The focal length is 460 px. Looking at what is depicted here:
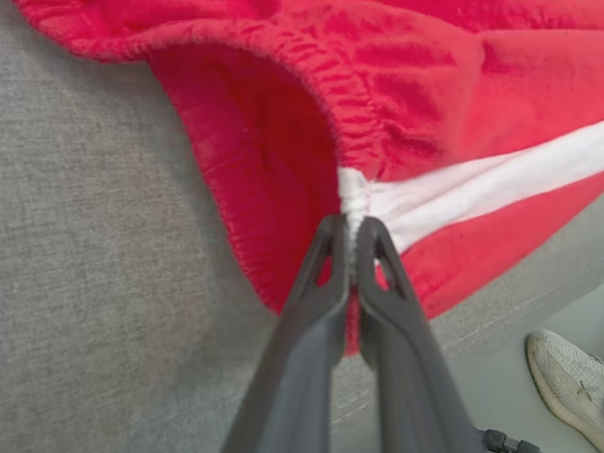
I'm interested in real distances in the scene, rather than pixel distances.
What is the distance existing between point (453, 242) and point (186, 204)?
83 millimetres

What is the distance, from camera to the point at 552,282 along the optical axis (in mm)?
262

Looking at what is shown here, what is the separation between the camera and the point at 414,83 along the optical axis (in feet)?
0.38

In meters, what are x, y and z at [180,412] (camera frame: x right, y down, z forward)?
(-0.034, 0.052, 0.132)

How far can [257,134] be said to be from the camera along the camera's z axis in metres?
0.14

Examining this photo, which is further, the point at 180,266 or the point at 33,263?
the point at 180,266

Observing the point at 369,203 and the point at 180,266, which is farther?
the point at 180,266

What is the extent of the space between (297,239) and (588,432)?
740 mm

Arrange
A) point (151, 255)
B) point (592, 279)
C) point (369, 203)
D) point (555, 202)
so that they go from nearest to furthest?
1. point (369, 203)
2. point (151, 255)
3. point (555, 202)
4. point (592, 279)

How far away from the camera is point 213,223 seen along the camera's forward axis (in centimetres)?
14.6

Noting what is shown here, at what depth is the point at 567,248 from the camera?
0.899 feet

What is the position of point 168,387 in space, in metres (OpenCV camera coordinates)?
(-0.037, 0.045, 0.131)

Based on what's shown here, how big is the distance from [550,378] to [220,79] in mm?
696

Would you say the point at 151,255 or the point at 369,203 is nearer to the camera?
the point at 369,203

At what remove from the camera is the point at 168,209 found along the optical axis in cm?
13.7

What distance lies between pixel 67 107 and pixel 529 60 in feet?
0.51

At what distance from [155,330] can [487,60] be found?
14.0 centimetres

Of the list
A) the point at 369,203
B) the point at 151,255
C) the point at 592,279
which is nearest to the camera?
the point at 369,203

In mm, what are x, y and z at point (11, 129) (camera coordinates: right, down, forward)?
(-73, -25, 118)

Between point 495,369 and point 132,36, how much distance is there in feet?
2.13

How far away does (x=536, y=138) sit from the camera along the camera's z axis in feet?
0.51

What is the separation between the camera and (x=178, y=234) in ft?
0.45

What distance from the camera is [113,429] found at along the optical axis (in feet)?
0.40
